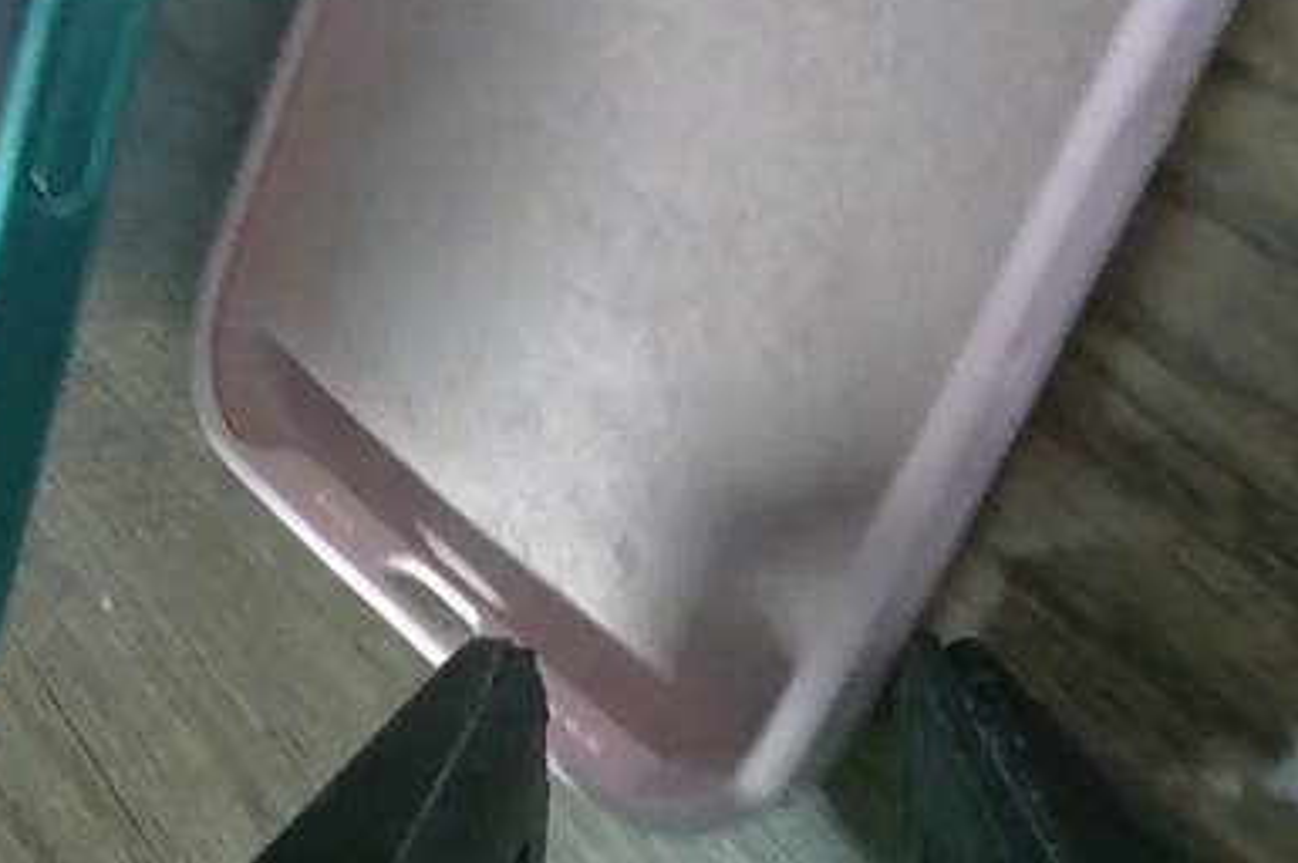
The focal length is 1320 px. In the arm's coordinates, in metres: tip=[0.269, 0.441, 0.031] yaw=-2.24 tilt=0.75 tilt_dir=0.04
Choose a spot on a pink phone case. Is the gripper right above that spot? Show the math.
Pink phone case: pixel (777, 45)
Spot straight below the gripper: (756, 707)
Offset right in the picture: about 0.001 m
Offset up in the picture: about 0.052 m
Picture right, in the arm's axes = (cos(yaw), sin(yaw)) = (cos(-2.24), sin(-2.24)) = (-0.620, -0.784)
Picture up, in the arm's axes = (-sin(yaw), cos(yaw)) = (0.784, -0.620)
Move = offset right * picture right + offset up * picture up = 0.001 * (-0.620, -0.784) + 0.052 * (0.784, -0.620) = (0.040, -0.033) m
New position = tip + move = (0.269, 0.441) + (0.040, -0.033) = (0.309, 0.408) m
Length of the move = sqrt(0.040^2 + (-0.033)^2) = 0.052 m
Lined up (within 0.02 m)? 0.052 >= 0.02, so no
